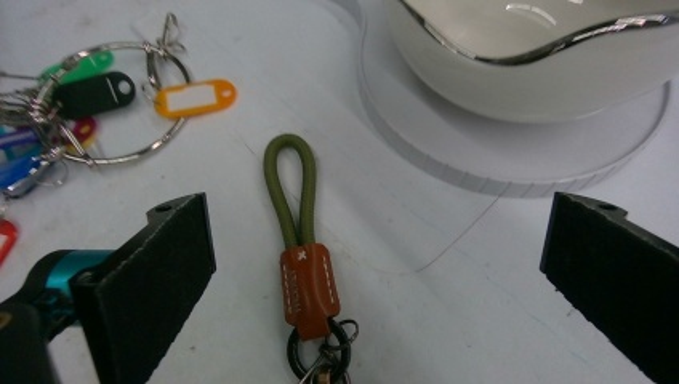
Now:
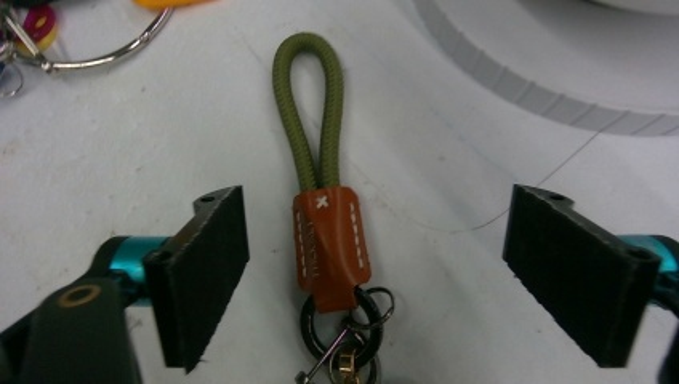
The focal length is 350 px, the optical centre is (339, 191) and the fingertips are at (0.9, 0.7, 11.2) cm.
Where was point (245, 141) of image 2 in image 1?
[243, 214]
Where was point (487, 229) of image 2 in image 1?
[426, 271]
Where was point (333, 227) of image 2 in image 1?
[310, 273]
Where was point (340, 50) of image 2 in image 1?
[313, 145]
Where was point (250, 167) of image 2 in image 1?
[247, 233]
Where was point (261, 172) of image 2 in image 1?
[256, 236]
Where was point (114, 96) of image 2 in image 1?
[139, 183]
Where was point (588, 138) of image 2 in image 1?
[492, 201]
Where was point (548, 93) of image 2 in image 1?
[458, 171]
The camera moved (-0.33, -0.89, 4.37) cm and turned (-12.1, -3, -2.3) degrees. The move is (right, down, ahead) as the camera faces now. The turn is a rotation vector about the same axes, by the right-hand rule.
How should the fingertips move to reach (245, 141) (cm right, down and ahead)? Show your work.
Same point in image 1: (243, 214)
Lens distortion: small
With the camera's turn undone = (243, 214) rotated by (12.1, 3, 2.3) degrees = (262, 136)
Parallax in x = 262 - 245 = 17 px
Pixels from centre = 262 - 339 = -77 px
Depth = (focal length * move right - pixels from centre * move ahead) / parallax = (350 * (-0.33) - (-77) * 4.37) / 17 = (-115.5 - (-336.49)) / 17 = 220.99 / 17 = 13.0 cm
Right of the camera = (x - centre x) * depth / focal length = (245 - 339) * 13.0 / 350 = -3.5 cm
Down from the camera = (y - centre y) * depth / focal length = (141 - 191) * 13.0 / 350 = -1.9 cm
From the fingertips = (right, down, depth) - fingertips = (-3.5, -1.9, 13.0) - (0.9, 0.7, 11.2) = (-4.4, -2.6, 1.8) cm
If I closed now, would that point be between the fingertips? no
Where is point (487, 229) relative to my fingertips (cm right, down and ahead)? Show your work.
Same point in image 1: (426, 271)
Lens distortion: small
With the camera's turn undone = (426, 271) rotated by (12.1, 3, 2.3) degrees = (441, 200)
Parallax in x = 441 - 487 = -46 px
Pixels from centre = 441 - 339 = 102 px
Depth = (focal length * move right - pixels from centre * move ahead) / parallax = (350 * (-0.33) - 102 * 4.37) / (-46) = (-115.5 - 445.74) / (-46) = -561.24 / (-46) = 12.2 cm
Right of the camera = (x - centre x) * depth / focal length = (487 - 339) * 12.2 / 350 = 5.2 cm
Down from the camera = (y - centre y) * depth / focal length = (229 - 191) * 12.2 / 350 = 1.3 cm
From the fingertips = (right, down, depth) - fingertips = (5.2, 1.3, 12.2) - (0.9, 0.7, 11.2) = (4.3, 0.6, 1.0) cm
If I closed now, would that point be between the fingertips? maybe
